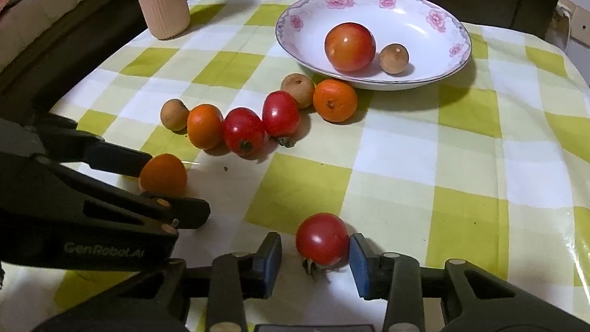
Prompt: To turn away from the plate at (455, 21), should the wrist camera pan left or right?
Response: left

Prompt: If you pull the plate at (455, 21) toward the centre of the photo, on which side of it are you, right or left?
Response: left

